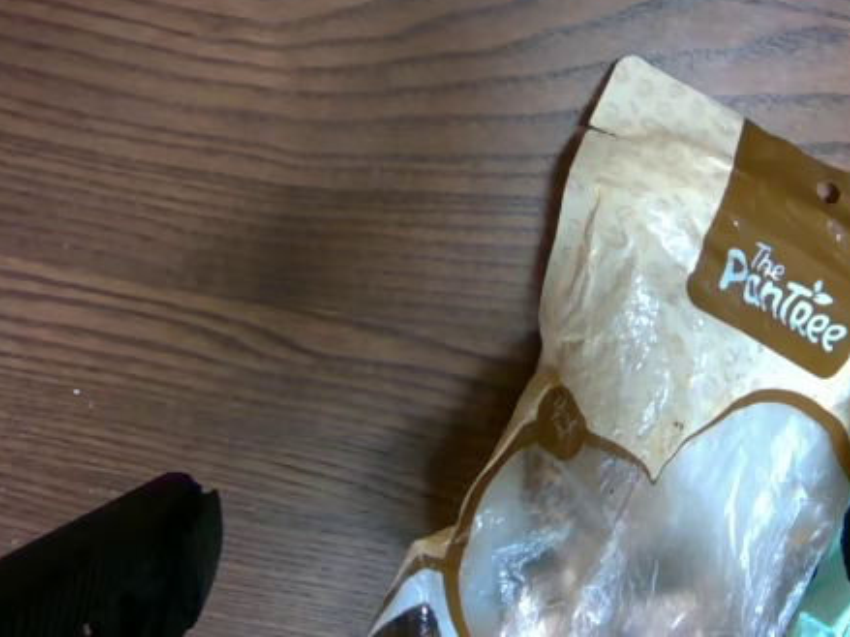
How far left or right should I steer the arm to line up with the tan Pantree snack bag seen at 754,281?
right 7.1 centimetres
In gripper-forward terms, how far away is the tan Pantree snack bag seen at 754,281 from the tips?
9.4 centimetres
